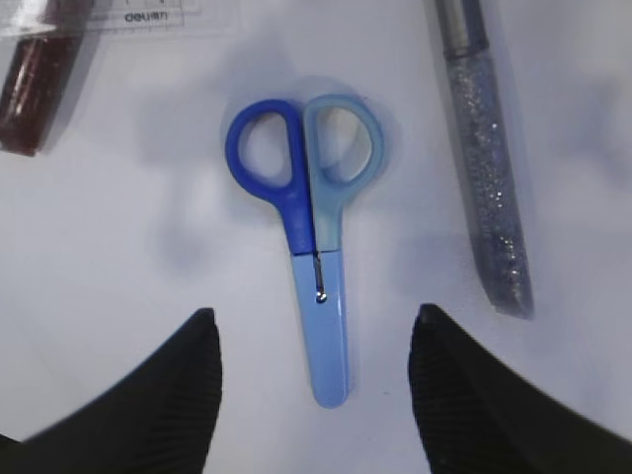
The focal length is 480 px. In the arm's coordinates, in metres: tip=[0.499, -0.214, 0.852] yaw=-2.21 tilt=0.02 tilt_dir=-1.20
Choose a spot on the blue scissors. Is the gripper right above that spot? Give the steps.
Blue scissors: at (311, 237)
Going straight down, the gripper lands at: (308, 229)
Gap right in the picture: about 0.000 m
Gap up in the picture: about -0.004 m
Picture right, in the arm's axes = (cos(yaw), sin(yaw)) = (cos(-2.21), sin(-2.21)) = (-0.597, -0.803)
Picture up, in the arm's axes = (-sin(yaw), cos(yaw)) = (0.803, -0.597)
Move = gap right * picture right + gap up * picture up = 0.000 * (-0.597, -0.803) + (-0.004) * (0.803, -0.597) = (-0.003, 0.002) m
Target = tip + move = (0.499, -0.214) + (-0.003, 0.002) = (0.496, -0.212) m
Length of the move = sqrt((-0.003)^2 + 0.002^2) = 0.004 m
Lined up (within 0.02 m)? 0.004 < 0.02, so yes
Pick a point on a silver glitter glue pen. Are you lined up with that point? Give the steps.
Silver glitter glue pen: at (486, 158)
Going straight down, the gripper lands at: (308, 229)
Gap right in the picture: about 0.058 m
Gap up in the picture: about 0.026 m
Picture right, in the arm's axes = (cos(yaw), sin(yaw)) = (cos(-2.21), sin(-2.21)) = (-0.597, -0.803)
Picture up, in the arm's axes = (-sin(yaw), cos(yaw)) = (0.803, -0.597)
Move = gap right * picture right + gap up * picture up = 0.058 * (-0.597, -0.803) + 0.026 * (0.803, -0.597) = (-0.014, -0.062) m
Target = tip + move = (0.499, -0.214) + (-0.014, -0.062) = (0.485, -0.276) m
Length of the move = sqrt((-0.014)^2 + (-0.062)^2) = 0.064 m
Lined up (within 0.02 m)? 0.064 >= 0.02, so no
